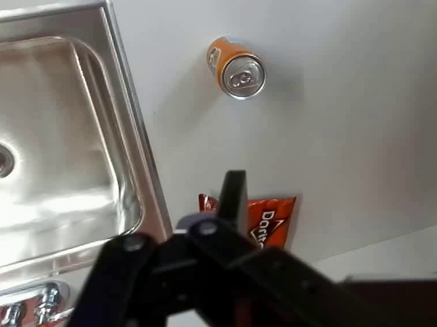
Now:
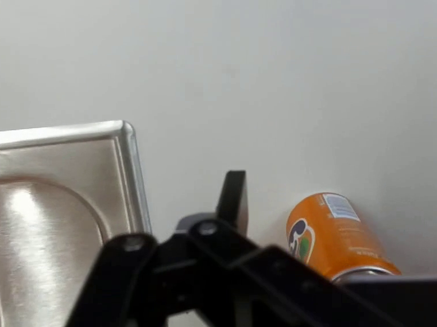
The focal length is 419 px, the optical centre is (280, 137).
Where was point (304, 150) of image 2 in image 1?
[212, 10]
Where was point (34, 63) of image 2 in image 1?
out of view
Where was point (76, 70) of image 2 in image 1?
out of view
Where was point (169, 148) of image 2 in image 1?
[133, 13]
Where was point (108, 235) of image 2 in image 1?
[103, 68]
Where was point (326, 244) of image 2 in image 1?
[226, 51]
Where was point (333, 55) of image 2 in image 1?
out of view
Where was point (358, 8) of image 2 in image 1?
out of view
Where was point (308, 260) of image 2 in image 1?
[218, 60]
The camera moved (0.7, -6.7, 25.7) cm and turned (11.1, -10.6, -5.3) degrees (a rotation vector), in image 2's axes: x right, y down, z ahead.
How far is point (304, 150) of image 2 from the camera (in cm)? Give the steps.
Match in image 1: (212, 10)
Lens distortion: small
Corrected for the turn = (212, 10) rotated by (-11.1, 10.6, 5.3) degrees = (299, 94)
Shift in y = 94 − 150 = -56 px
Pixels from centre = 94 − 137 = -43 px
Depth = (focal length × move down − pixels from centre × move ahead) ÷ shift = (419 × (-6.7) − (-43) × 25.7) ÷ (-56) = (-2807.3 − (-1105.1)) ÷ (-56) = -1702.2 ÷ (-56) = 30.4 cm
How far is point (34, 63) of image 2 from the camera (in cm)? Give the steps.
Match in image 1: out of view, so can't triangulate
Depth ≈ 27.0 cm
